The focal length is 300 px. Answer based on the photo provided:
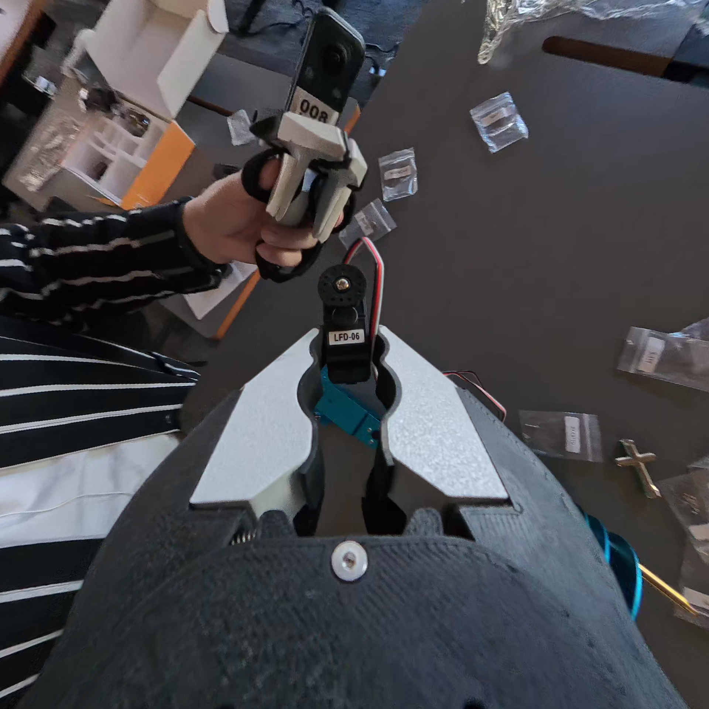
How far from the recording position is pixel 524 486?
66 millimetres

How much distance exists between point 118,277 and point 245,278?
518 mm

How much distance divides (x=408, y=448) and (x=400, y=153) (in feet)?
1.23

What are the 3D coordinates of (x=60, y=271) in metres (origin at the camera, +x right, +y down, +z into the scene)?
(-0.294, -0.082, 0.296)

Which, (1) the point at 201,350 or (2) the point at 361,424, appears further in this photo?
(1) the point at 201,350

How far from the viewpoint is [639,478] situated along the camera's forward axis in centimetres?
24.9

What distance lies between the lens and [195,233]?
0.28 m

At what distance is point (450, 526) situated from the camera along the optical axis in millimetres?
64

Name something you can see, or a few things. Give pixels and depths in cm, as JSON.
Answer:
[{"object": "small black servo", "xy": [343, 326], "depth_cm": 12.6}, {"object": "dark table", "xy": [499, 268], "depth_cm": 30.2}, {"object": "blue metal bracket", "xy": [345, 418], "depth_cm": 26.2}]

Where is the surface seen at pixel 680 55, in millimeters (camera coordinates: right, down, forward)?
(308, -283, 282)

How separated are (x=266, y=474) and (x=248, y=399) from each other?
0.094 feet

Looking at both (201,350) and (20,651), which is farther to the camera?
(201,350)

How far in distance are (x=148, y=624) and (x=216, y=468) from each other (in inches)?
1.17

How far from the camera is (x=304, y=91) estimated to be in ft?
0.80

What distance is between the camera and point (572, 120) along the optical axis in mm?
301

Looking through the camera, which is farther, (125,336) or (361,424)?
(125,336)

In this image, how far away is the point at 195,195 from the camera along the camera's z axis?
0.90 m

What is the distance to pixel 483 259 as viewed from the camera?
30.8 cm
